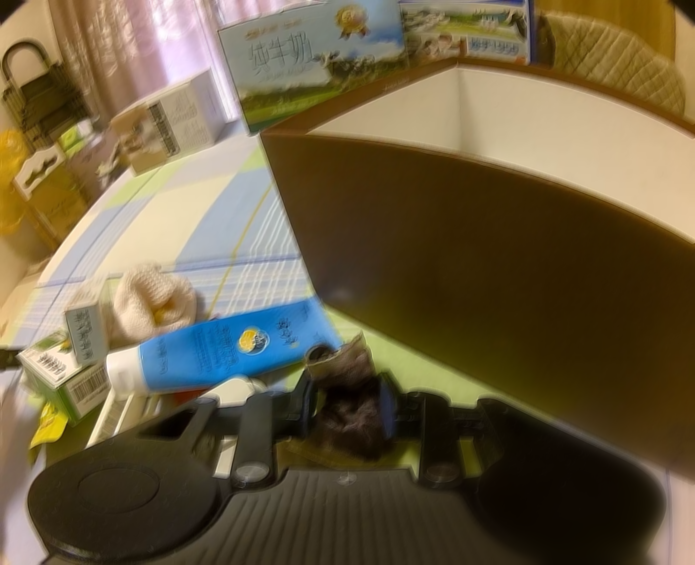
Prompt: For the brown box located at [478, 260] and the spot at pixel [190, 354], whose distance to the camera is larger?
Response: spot at pixel [190, 354]

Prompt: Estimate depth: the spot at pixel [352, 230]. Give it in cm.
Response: 13.8

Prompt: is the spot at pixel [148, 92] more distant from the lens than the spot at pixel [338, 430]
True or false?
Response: true

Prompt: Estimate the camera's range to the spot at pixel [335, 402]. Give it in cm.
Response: 12.5

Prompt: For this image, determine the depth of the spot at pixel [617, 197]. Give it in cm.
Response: 22.4

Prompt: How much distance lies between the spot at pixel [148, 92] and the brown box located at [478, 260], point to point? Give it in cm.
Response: 183.7

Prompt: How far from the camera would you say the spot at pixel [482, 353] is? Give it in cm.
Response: 14.1

